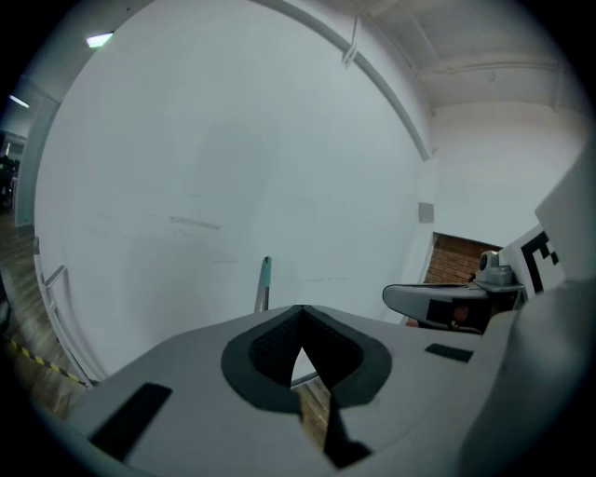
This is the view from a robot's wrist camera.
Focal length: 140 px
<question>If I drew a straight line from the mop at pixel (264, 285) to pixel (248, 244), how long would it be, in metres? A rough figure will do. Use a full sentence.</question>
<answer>A straight line from the mop at pixel (264, 285) to pixel (248, 244) would be 0.16 metres long.</answer>
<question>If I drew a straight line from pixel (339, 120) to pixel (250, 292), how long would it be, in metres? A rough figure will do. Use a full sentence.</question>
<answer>A straight line from pixel (339, 120) to pixel (250, 292) would be 0.75 metres long.</answer>
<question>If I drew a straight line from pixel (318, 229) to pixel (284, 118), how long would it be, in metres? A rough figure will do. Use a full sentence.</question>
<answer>A straight line from pixel (318, 229) to pixel (284, 118) would be 0.41 metres long.</answer>
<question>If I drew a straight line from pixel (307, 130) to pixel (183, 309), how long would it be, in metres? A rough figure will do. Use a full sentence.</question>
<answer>A straight line from pixel (307, 130) to pixel (183, 309) would be 0.72 metres long.</answer>
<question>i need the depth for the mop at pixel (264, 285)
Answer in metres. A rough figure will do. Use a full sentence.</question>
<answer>Measured from the camera, the mop at pixel (264, 285) is 0.47 metres away.</answer>
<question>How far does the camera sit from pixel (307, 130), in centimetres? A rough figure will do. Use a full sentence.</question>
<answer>Along the camera's viewing axis, pixel (307, 130) is 42 centimetres out.</answer>
